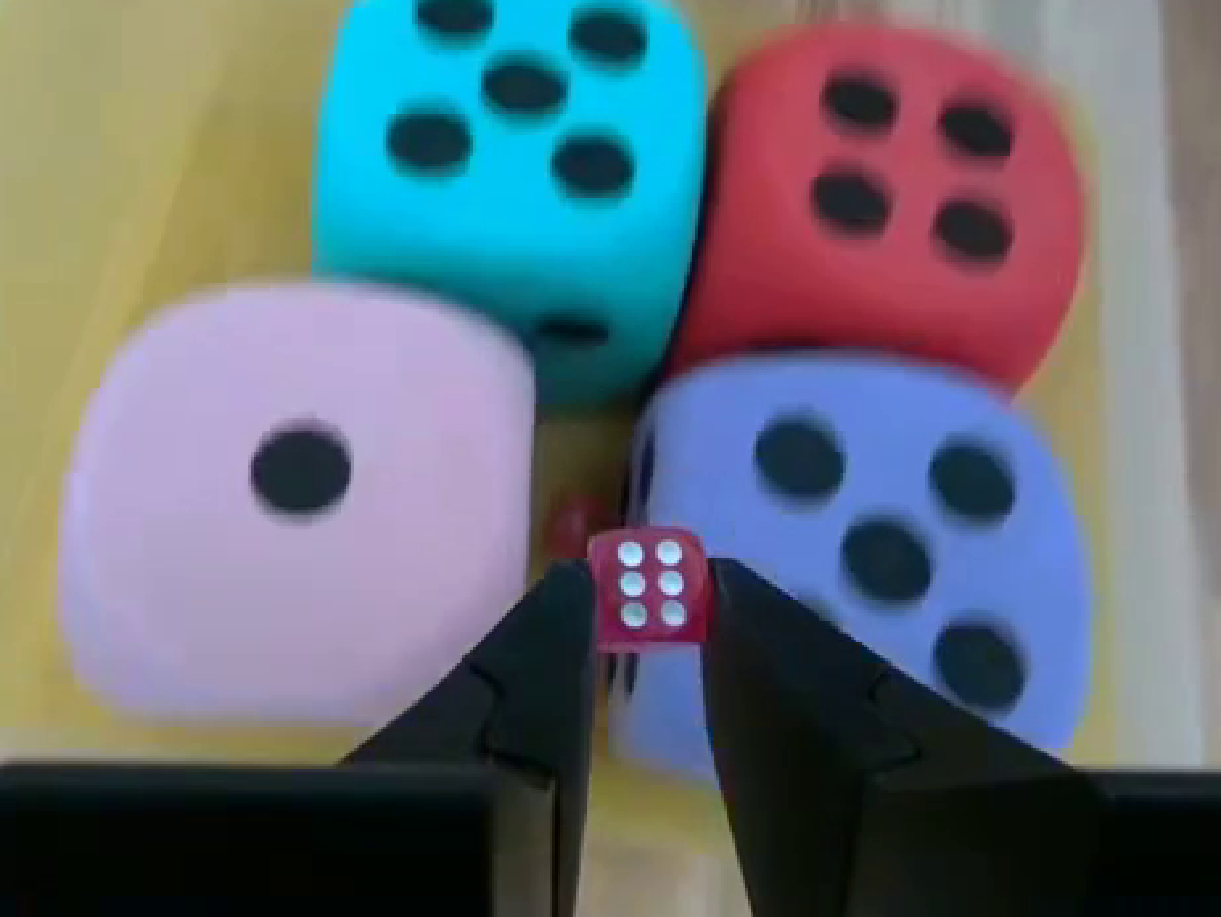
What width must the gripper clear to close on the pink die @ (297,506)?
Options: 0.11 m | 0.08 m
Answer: 0.08 m
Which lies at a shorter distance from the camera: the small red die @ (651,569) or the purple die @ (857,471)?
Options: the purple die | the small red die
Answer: the small red die
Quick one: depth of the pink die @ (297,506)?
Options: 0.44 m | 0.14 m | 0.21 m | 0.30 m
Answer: 0.14 m
